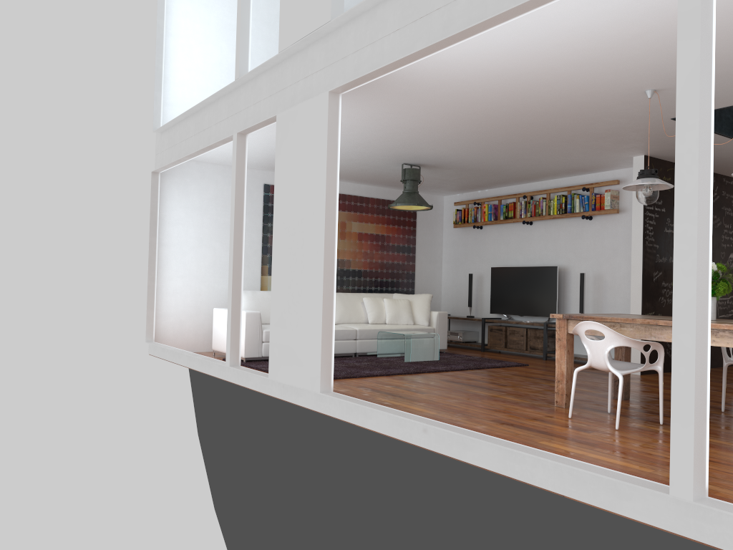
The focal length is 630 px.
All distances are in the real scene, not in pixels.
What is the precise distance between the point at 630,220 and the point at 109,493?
7.30 meters

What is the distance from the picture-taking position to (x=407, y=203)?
787 cm

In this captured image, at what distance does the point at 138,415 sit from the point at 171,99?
4245mm

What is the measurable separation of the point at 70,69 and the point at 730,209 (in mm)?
8919

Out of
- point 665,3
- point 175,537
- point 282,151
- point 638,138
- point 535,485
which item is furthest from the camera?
point 175,537

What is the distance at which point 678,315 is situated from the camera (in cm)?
232

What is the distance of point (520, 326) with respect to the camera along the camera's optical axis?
936 cm

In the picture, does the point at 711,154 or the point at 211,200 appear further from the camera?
the point at 211,200

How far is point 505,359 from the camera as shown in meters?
8.53

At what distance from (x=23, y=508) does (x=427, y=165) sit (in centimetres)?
617

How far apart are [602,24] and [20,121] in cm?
722

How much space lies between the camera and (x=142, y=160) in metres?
9.42

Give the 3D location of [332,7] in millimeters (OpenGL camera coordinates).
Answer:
(-237, 1866, -4429)

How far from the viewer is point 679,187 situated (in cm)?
234

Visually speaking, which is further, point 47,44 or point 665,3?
point 47,44

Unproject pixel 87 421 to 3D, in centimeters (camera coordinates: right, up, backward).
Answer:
(-358, -188, -816)

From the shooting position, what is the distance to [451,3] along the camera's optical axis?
355 cm

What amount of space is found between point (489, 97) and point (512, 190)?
4492mm

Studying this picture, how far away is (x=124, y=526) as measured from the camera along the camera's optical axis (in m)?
7.67

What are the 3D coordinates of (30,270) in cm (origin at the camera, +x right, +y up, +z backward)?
(-436, 6, -823)

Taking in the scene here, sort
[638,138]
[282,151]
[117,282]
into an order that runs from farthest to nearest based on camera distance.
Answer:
[117,282], [638,138], [282,151]

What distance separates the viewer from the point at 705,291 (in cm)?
231

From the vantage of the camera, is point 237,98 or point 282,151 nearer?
point 282,151
